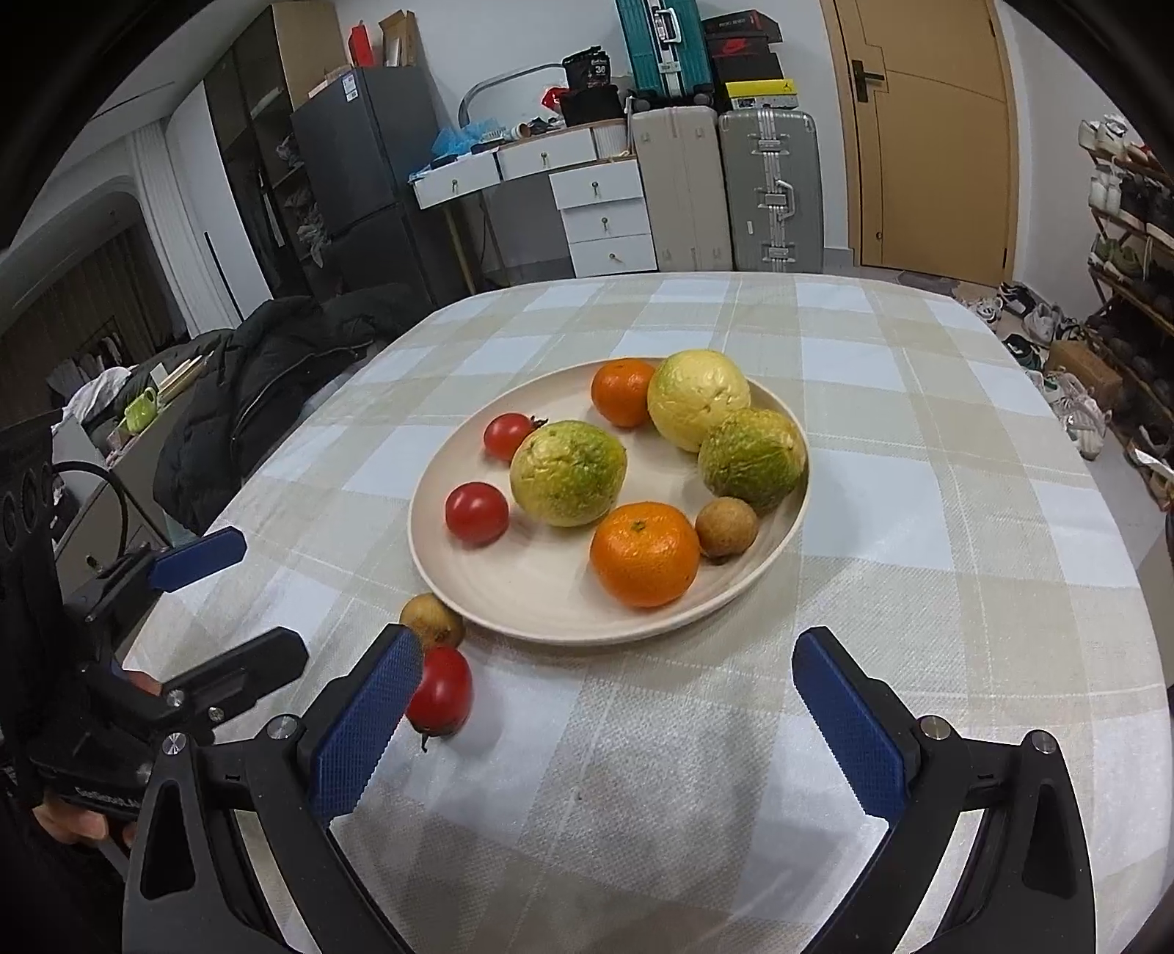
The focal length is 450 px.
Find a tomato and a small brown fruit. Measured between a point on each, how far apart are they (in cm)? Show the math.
Tomato: at (475, 508), depth ≈ 21.8 cm
Small brown fruit: at (727, 521), depth ≈ 18.0 cm
Difference across the image ≈ 11.5 cm
Depth difference = 21.8 - 18.0 = 3.8 cm
Total distance = √(difference across the image² + depth difference²) = √(11.5² + 3.8²) = 12.1 cm
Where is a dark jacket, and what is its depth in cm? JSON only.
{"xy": [254, 385], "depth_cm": 58.2}
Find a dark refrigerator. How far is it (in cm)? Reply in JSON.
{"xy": [356, 173], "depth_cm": 184.4}
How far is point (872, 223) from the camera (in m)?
2.141
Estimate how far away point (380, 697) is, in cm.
8.3
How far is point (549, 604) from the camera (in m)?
0.197
